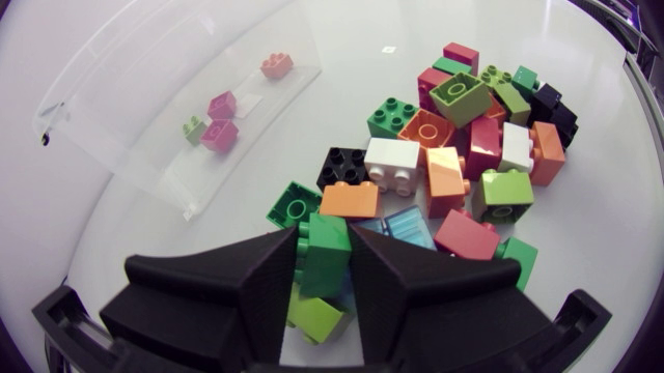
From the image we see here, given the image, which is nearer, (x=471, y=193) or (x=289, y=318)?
(x=289, y=318)

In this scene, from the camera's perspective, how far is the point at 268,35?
0.189 m

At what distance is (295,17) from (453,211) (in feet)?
0.733

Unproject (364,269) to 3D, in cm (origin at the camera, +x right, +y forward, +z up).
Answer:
(1.4, 7.1, -3.3)

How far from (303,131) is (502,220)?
0.182 m

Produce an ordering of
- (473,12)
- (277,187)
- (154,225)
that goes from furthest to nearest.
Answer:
1. (473,12)
2. (154,225)
3. (277,187)

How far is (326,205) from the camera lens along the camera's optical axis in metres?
0.131

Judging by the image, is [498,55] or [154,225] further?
[154,225]

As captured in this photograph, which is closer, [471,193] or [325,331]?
[325,331]

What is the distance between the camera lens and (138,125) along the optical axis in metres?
0.130

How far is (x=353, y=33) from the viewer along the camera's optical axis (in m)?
0.315

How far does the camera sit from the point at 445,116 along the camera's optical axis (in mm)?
142

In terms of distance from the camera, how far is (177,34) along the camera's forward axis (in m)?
0.125

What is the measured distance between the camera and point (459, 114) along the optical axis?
0.409 ft

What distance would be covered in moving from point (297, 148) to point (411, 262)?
0.558 ft

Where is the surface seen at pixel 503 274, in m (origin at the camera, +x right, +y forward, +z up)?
(0.040, 0.036, -0.023)

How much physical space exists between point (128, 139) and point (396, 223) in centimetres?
18.4

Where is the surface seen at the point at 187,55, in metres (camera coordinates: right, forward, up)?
(-0.100, 0.139, 0.085)

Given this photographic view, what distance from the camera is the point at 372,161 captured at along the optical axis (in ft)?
0.449

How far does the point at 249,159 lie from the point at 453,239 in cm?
19.3

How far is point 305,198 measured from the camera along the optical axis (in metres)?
0.160

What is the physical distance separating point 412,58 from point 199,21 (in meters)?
0.219

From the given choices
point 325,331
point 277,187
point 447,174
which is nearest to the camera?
point 325,331
